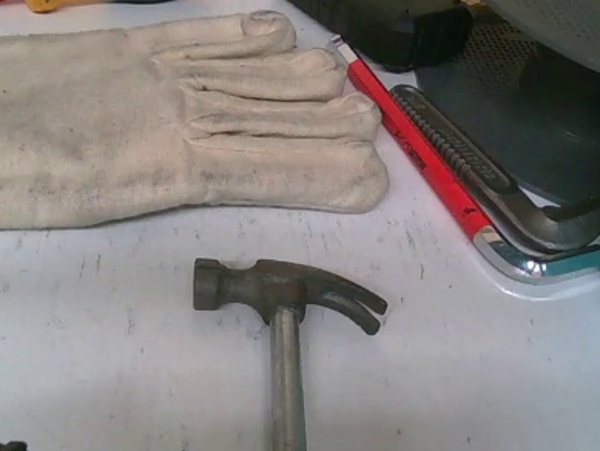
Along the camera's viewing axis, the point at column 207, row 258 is 207 millimetres out.
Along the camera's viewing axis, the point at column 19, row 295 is 197 millimetres out.
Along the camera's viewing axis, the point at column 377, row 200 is 247 millimetres out.
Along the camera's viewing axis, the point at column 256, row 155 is 233 millimetres out.
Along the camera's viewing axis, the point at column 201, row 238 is 227 millimetres out.
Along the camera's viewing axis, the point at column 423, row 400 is 193 millimetres out.
